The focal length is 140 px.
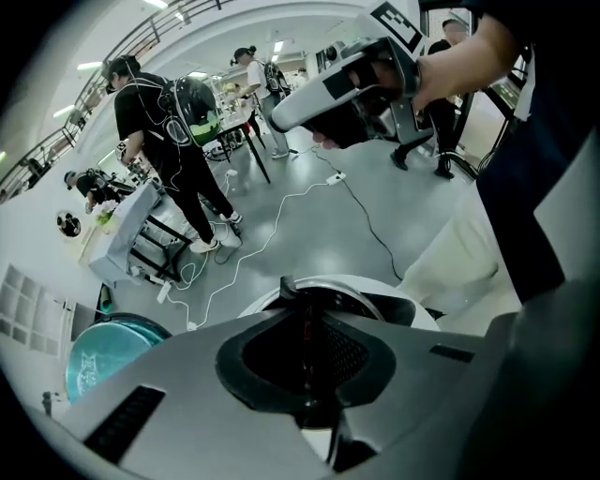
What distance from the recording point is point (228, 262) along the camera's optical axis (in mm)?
1261

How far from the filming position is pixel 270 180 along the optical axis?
1.858m

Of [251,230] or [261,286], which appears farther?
[251,230]

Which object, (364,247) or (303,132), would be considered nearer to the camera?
(364,247)

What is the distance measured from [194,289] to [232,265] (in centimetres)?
47.0

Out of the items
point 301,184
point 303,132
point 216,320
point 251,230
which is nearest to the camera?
point 216,320

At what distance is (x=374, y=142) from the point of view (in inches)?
79.74

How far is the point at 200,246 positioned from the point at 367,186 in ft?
6.438

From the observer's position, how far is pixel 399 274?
95.0cm

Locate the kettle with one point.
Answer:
(366, 300)

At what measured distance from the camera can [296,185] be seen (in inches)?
66.93

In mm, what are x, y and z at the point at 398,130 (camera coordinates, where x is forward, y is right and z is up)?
(109, 102, 112)

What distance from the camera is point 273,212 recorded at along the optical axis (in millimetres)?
1519

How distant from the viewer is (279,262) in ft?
3.918

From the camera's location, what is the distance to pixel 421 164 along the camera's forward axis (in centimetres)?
157.0

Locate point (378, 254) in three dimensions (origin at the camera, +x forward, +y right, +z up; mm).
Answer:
(1074, 633, -132)

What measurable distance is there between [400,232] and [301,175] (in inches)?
53.37

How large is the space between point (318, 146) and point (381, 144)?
107.8 centimetres
